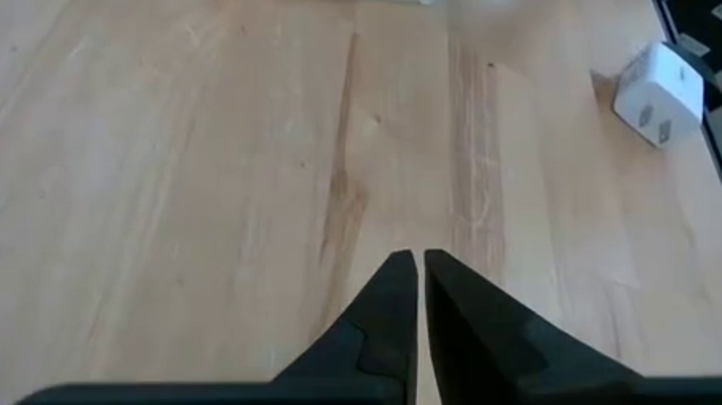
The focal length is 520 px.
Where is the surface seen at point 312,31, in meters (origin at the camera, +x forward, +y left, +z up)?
(0.201, 0.019, 0.068)

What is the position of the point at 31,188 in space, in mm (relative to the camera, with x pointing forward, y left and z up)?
(130, 83, 3)

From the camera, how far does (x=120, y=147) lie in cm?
14.5

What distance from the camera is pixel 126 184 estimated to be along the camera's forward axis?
5.56 inches

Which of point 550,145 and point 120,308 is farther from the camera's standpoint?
point 550,145

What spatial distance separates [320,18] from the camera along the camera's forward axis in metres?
0.207

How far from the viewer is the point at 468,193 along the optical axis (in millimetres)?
196

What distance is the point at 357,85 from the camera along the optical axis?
7.76 inches

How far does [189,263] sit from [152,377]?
29mm

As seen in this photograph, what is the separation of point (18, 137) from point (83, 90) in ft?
0.075

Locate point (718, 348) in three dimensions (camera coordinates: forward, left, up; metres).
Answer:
(0.219, -0.151, -0.062)

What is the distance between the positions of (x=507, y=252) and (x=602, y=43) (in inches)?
7.35

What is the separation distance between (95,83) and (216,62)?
3.9 centimetres

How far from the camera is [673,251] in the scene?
0.237 m

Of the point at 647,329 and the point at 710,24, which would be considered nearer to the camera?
the point at 647,329

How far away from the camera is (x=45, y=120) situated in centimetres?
13.9

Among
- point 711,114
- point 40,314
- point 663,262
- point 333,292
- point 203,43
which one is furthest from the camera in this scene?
point 711,114

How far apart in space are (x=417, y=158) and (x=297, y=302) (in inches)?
2.95

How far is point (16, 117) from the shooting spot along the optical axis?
0.448 feet

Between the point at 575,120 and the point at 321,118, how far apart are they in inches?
5.51

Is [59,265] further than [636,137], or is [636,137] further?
[636,137]

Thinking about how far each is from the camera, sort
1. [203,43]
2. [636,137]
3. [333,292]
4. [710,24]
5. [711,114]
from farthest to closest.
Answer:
[710,24]
[711,114]
[636,137]
[203,43]
[333,292]

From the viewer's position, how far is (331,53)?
200 mm
